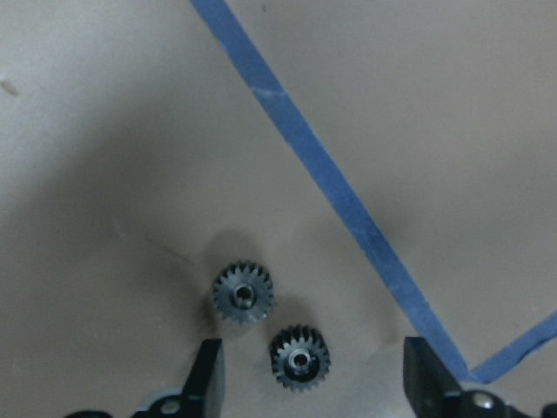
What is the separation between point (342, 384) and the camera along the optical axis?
159mm

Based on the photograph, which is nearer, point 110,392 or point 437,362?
point 437,362

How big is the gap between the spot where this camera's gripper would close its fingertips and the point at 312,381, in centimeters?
1.3

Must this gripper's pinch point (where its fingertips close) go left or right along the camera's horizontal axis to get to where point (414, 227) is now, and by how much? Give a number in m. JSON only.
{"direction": "right", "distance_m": 0.038}

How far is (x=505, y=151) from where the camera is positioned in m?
0.153

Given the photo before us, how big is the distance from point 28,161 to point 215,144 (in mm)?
66

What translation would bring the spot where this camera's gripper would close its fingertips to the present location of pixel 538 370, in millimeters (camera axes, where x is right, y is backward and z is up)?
(92, -3, -8)

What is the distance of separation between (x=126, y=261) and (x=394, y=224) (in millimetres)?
101

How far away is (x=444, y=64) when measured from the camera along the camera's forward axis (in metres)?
0.147

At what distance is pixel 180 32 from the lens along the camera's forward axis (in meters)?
0.140

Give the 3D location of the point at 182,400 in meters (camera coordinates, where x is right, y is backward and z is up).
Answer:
(-0.027, -0.110, -0.052)

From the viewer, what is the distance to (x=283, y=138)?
147mm

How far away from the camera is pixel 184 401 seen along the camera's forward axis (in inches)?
4.34

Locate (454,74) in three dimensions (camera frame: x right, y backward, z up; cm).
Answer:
(6.4, -14.8, 5.0)

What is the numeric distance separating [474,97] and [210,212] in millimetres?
107

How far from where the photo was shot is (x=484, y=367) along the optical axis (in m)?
0.162

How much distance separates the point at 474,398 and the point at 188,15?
5.81 inches

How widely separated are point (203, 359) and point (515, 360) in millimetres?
124

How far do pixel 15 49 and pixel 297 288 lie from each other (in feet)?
0.426

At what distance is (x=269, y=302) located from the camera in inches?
5.67

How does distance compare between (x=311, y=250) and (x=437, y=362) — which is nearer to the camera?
(x=437, y=362)

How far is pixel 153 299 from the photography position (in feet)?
0.492

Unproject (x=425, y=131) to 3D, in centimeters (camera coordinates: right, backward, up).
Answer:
(5.3, -15.0, 2.9)
